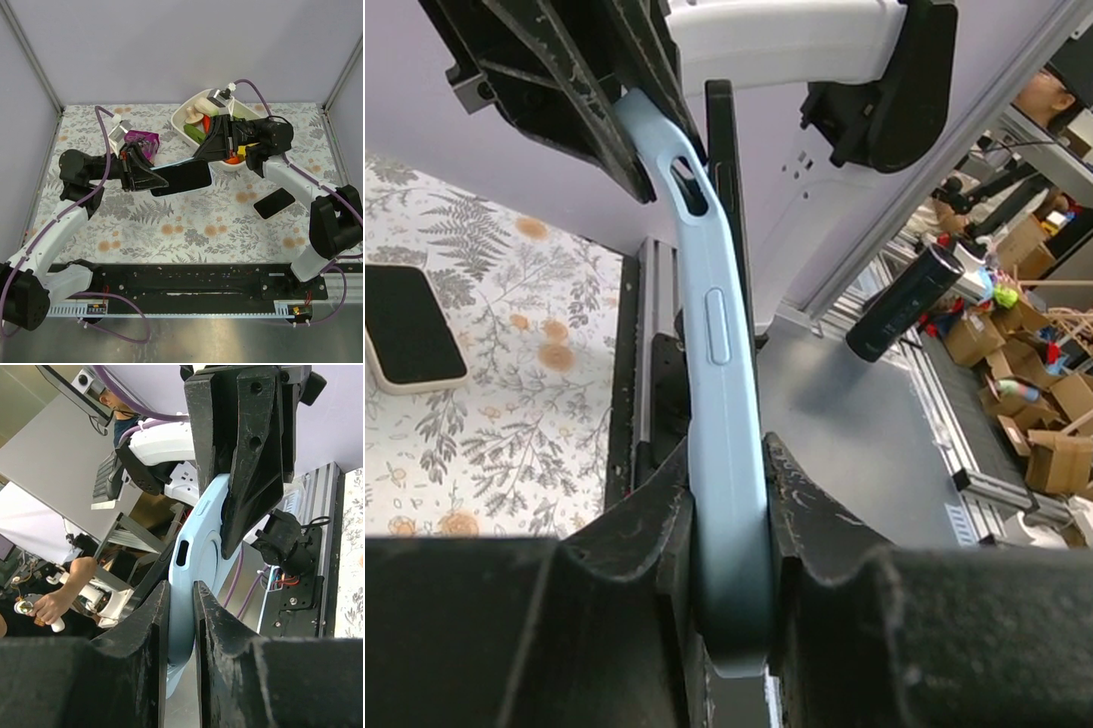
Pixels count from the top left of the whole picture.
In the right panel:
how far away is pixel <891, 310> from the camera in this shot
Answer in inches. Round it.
36 inches
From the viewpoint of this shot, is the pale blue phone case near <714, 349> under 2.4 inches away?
no
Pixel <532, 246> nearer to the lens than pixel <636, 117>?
no
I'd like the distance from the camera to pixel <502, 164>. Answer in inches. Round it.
31 inches
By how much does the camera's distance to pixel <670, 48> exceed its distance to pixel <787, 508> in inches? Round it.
4 inches
